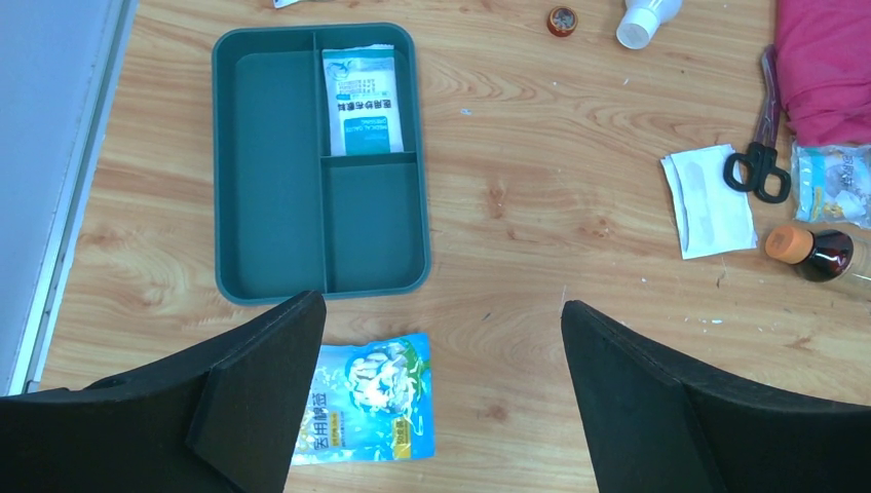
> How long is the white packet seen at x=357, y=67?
9.2 cm
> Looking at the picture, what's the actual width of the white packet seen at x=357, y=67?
5.7 cm
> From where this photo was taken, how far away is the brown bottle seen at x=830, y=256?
33.6 cm
